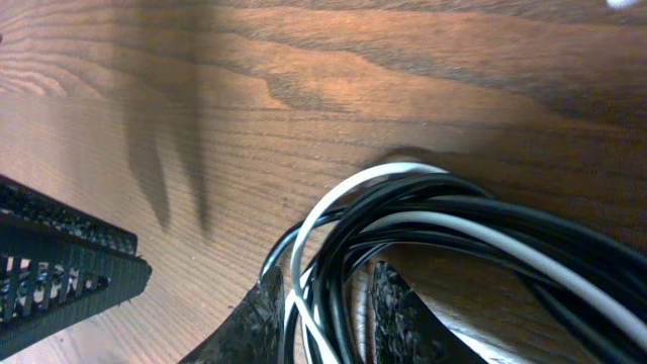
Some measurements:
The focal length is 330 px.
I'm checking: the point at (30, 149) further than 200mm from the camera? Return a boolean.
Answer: True
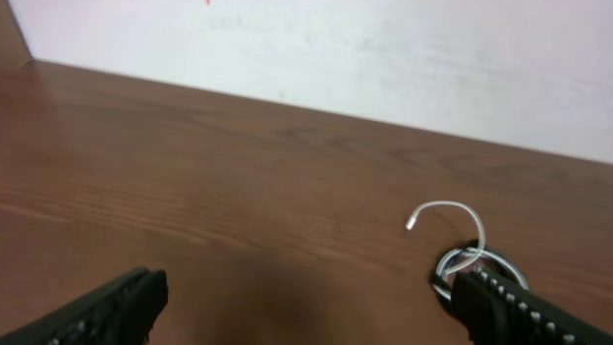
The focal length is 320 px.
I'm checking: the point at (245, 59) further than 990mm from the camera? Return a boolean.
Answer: False
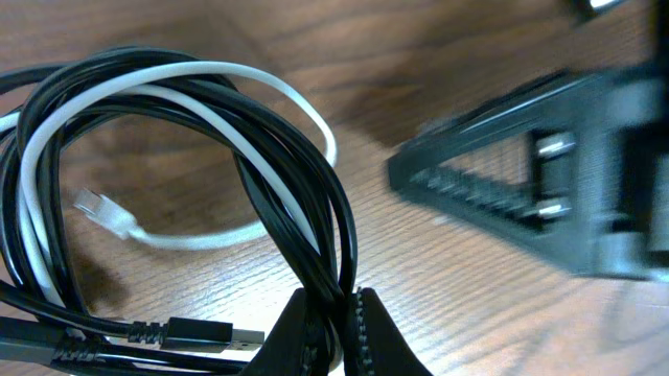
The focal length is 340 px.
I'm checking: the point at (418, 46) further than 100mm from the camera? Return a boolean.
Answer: True
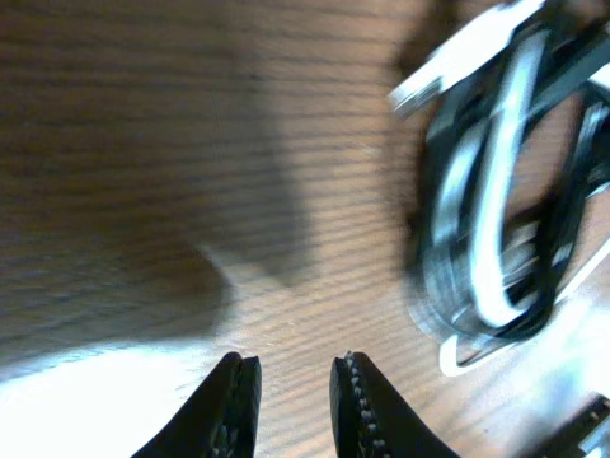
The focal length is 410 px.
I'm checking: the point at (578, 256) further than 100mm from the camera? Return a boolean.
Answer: True
